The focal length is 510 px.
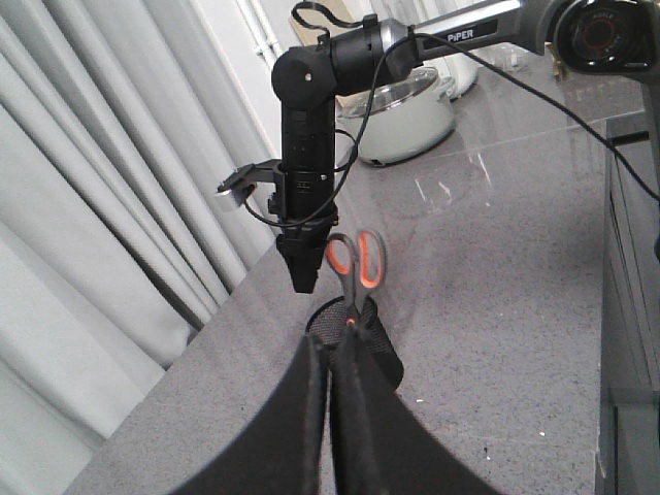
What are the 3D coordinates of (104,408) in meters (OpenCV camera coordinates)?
(-0.313, 0.252, 0.711)

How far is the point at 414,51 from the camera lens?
44.4 cm

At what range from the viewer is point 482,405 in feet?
1.686

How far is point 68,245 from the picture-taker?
732 mm

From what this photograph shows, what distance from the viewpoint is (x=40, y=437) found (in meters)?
0.635

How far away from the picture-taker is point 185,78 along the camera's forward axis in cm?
93.3

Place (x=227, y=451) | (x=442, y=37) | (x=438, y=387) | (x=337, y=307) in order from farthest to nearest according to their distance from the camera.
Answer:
(x=337, y=307) > (x=438, y=387) > (x=442, y=37) > (x=227, y=451)

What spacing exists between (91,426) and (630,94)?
106.4 centimetres

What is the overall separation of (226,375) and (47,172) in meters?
0.379

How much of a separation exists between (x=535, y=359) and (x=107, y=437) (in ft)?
1.893

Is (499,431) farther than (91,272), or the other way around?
(91,272)

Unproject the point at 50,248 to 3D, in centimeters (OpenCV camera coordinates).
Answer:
(-38.9, 2.9, 71.2)

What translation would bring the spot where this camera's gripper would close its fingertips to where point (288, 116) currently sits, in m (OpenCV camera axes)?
(-0.040, -0.138, 0.363)

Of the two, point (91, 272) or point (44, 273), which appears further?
point (91, 272)

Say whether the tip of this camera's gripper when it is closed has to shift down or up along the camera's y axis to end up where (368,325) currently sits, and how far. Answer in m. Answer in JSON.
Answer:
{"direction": "down", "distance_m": 0.073}

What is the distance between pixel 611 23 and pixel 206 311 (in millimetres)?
742

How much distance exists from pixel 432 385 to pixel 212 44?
0.775 meters

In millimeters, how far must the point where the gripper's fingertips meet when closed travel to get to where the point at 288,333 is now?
654

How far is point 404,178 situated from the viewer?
1.058 metres

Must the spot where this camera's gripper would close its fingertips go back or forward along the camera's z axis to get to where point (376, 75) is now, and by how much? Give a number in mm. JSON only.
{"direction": "forward", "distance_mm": 333}

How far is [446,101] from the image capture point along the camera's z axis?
1124 mm

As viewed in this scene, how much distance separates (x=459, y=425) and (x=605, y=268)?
0.902ft

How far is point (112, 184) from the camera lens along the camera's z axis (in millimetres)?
790

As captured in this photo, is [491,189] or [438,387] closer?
[438,387]

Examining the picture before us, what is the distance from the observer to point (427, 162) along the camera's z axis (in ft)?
3.556

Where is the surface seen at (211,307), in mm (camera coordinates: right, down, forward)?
(-214, 146, 918)

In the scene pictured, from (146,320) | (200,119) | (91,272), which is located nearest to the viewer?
(91,272)
